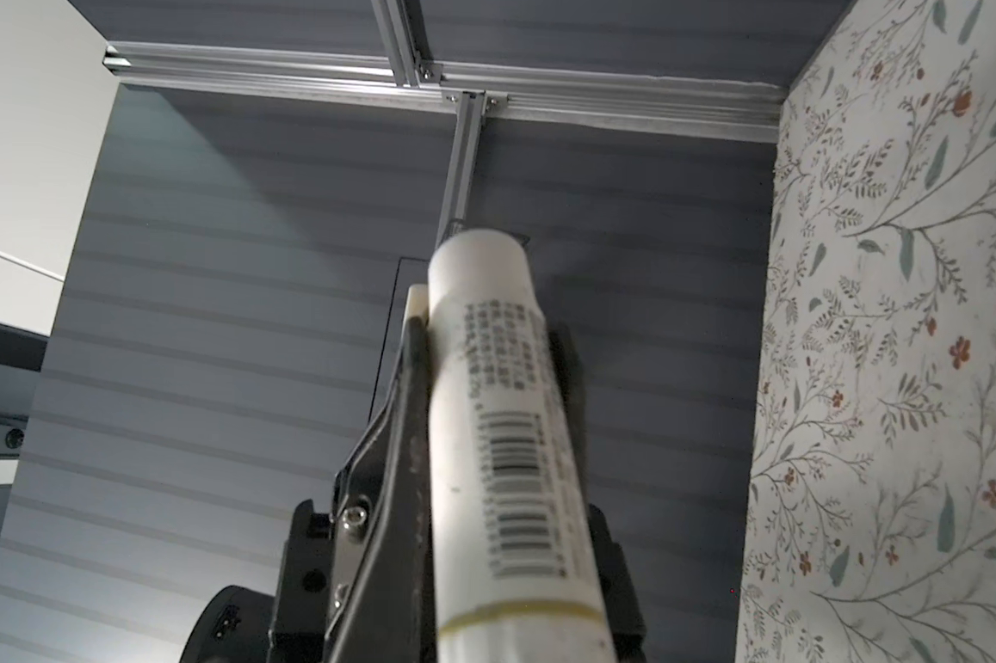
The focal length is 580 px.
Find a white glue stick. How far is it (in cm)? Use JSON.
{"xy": [524, 642], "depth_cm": 7.6}
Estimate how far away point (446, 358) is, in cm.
10.6
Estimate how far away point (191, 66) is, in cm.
86.2
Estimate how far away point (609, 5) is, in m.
0.637
